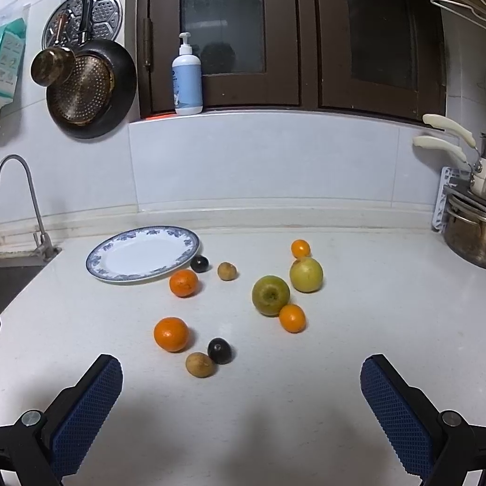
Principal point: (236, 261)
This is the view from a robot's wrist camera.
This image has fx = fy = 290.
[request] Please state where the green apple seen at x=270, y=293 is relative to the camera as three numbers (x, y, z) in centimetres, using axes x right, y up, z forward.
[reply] [3.4, -3.0, 35.4]
